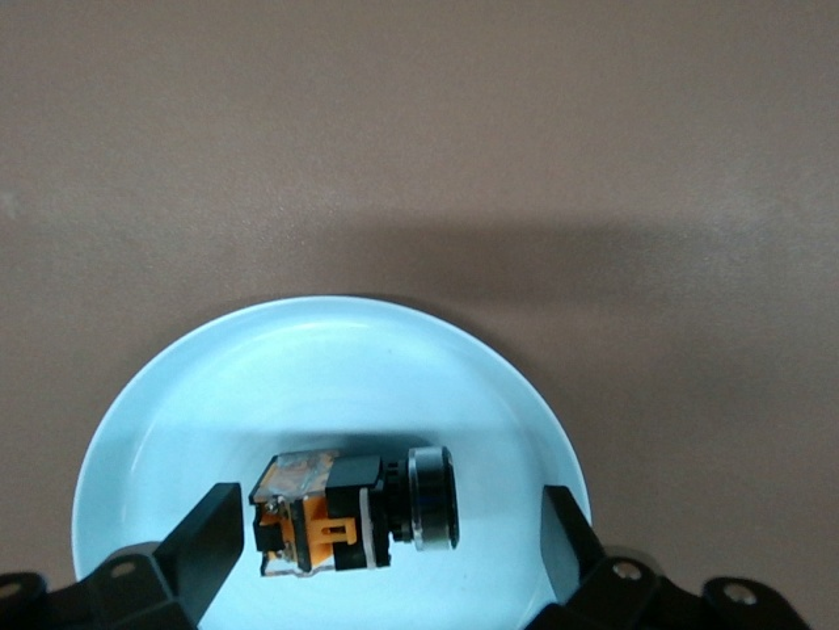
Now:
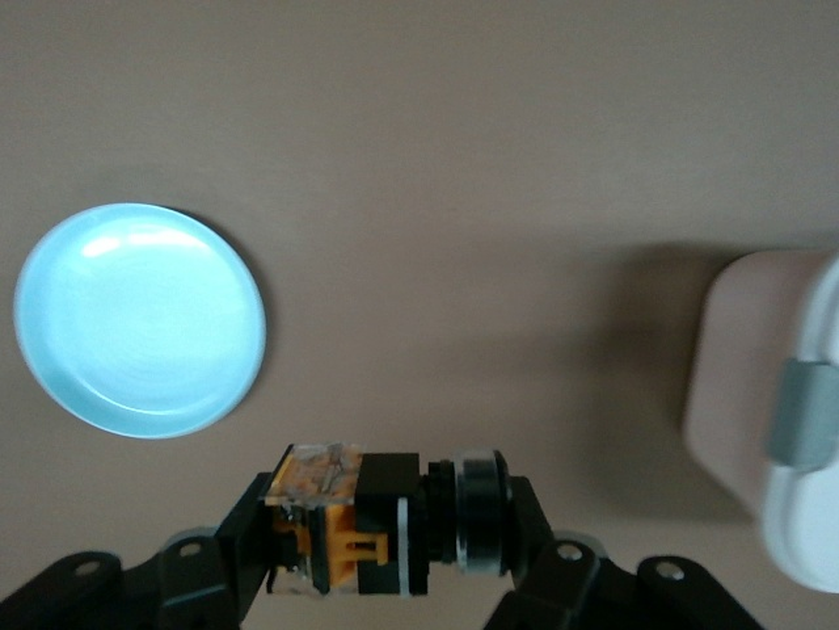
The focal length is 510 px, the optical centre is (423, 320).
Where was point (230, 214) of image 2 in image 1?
[535, 325]
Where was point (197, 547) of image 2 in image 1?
on the gripper
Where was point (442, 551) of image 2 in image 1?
moved
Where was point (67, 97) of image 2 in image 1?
[235, 59]
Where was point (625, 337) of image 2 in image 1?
out of view
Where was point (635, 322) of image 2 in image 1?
out of view
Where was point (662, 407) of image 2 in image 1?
out of view
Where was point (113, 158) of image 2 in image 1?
[311, 191]
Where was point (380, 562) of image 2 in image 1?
moved
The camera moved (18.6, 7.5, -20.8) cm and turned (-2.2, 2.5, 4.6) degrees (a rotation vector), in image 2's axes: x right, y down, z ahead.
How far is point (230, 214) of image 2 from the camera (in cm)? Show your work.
Match in image 1: (535, 325)
Lens distortion: small
Without the rotation = (535, 325) rotated by (2.2, -2.5, -4.6) degrees = (511, 297)
Shift in x = 511 - 230 = 281 px
Pixels from centre = 511 - 423 = 88 px
Depth = (focal length * move right - pixels from centre * move ahead) / shift = (510 * 18.6 - 88 * (-20.8)) / 281 = (9486 - (-1830.4)) / 281 = 11316.4 / 281 = 40.3 cm
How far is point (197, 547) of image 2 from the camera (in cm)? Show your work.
Match in image 1: it moves with the camera, so can't triangulate
Depth: about 11.1 cm
